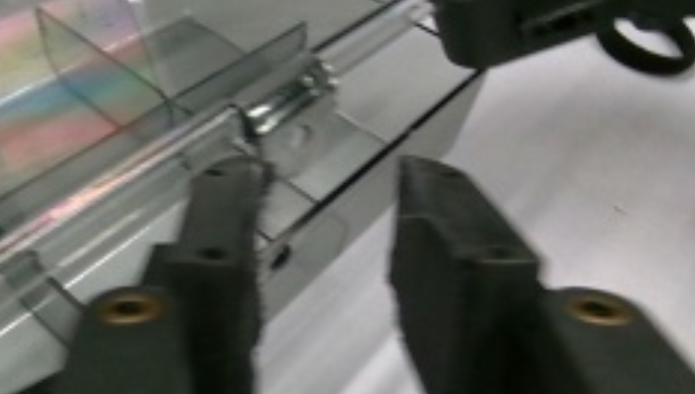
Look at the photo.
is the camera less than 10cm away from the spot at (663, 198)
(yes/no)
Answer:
no
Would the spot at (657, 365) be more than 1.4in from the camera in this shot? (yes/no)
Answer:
yes
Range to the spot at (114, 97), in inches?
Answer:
It's 7.8in away.
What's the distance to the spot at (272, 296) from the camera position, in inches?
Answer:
Estimated at 5.5in.
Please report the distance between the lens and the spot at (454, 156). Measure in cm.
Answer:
Estimated at 22.2cm.
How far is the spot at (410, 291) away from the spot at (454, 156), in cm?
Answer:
It comes to 13.7cm.
